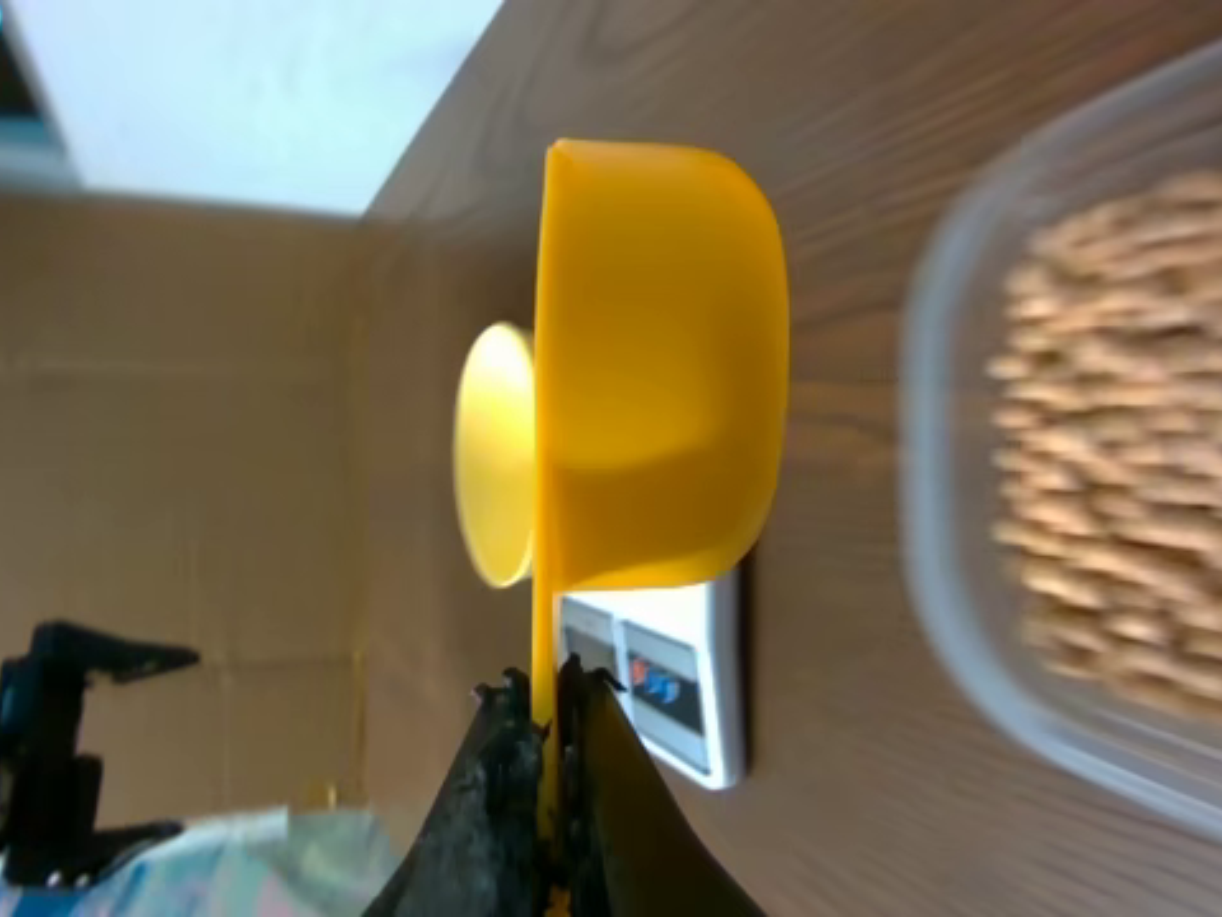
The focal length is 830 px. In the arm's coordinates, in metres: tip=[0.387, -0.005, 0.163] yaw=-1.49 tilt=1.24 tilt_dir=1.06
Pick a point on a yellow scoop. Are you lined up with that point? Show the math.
Yellow scoop: pixel (619, 421)
Where the gripper would land if lowered straight down: (1158, 696)
Error right in the picture ≈ 0.010 m (measured in the arm's xy plane; from this camera angle, the point appears left of the landing spot)
Error up in the picture ≈ 0.038 m
Picture right, in the arm's axes = (cos(yaw), sin(yaw)) = (cos(-1.49), sin(-1.49)) = (0.081, -0.997)
Picture up, in the arm's axes = (-sin(yaw), cos(yaw)) = (0.997, 0.081)
Move = error right × picture right + error up × picture up = 0.010 × (0.081, -0.997) + 0.038 × (0.997, 0.081) = (0.039, -0.007) m
Goal = tip + move = (0.387, -0.005) + (0.039, -0.007) = (0.426, -0.012) m
Length of the move = √(0.039² + (-0.007)²) = 0.040 m
Lined up (within 0.02 m)? 0.040 ≥ 0.02, so no
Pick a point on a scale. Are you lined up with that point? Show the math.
Scale: pixel (660, 635)
Where the gripper would land if lowered straight down: (1158, 696)
Error right in the picture ≈ -0.231 m
Error up in the picture ≈ -0.010 m (measured in the arm's xy plane; from this camera angle, the point appears above the landing spot)
Picture right, in the arm's axes = (cos(yaw), sin(yaw)) = (cos(-1.49), sin(-1.49)) = (0.081, -0.997)
Picture up, in the arm's axes = (-sin(yaw), cos(yaw)) = (0.997, 0.081)
Move = error right × picture right + error up × picture up = -0.231 × (0.081, -0.997) + (-0.010) × (0.997, 0.081) = (-0.029, 0.229) m
Goal = tip + move = (0.387, -0.005) + (-0.029, 0.229) = (0.358, 0.224) m
Length of the move = √((-0.029)² + 0.229²) = 0.231 m
Lined up (within 0.02 m)? 0.231 ≥ 0.02, so no
